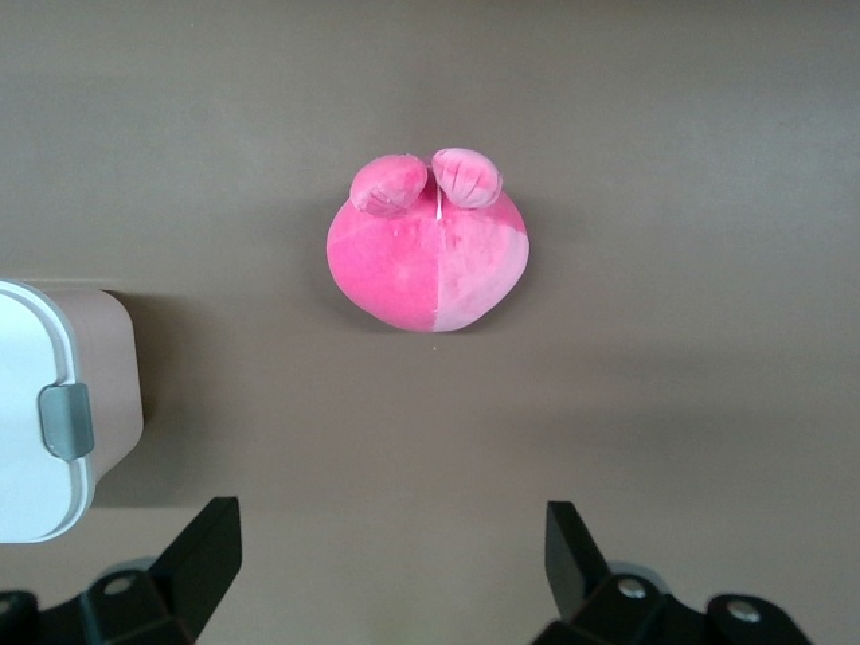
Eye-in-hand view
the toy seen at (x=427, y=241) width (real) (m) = 0.18
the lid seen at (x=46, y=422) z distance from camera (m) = 0.44
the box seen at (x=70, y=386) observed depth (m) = 0.44
